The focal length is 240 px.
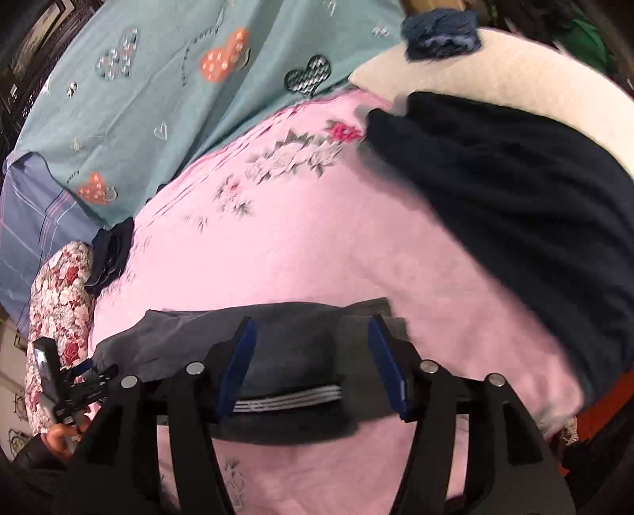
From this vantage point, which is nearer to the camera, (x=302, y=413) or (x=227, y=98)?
(x=302, y=413)

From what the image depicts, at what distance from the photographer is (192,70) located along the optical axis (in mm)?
419

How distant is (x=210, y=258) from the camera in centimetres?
39.8

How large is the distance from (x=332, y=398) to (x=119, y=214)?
0.892 metres

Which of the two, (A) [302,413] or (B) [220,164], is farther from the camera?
(B) [220,164]

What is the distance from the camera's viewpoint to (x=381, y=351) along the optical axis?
95 millimetres

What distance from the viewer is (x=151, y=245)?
0.535 metres

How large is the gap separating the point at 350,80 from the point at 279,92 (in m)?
0.191

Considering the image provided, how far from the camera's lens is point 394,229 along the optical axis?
0.918 ft

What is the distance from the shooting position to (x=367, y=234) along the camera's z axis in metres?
0.292

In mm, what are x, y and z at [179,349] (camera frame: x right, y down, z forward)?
(-171, 115, 264)

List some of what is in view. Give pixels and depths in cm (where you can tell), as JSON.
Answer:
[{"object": "cream cushion", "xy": [534, 79]}, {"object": "striped grey waistband", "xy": [289, 397]}, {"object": "bigger dark garment", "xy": [515, 199], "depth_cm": 17.6}]

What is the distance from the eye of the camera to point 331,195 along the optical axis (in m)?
0.357

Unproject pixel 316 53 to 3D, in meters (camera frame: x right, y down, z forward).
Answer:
(0.008, -0.557, 0.483)

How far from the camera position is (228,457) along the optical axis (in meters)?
0.189

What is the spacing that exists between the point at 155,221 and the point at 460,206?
0.707 m

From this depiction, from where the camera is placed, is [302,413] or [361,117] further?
[361,117]

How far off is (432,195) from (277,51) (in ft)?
1.790
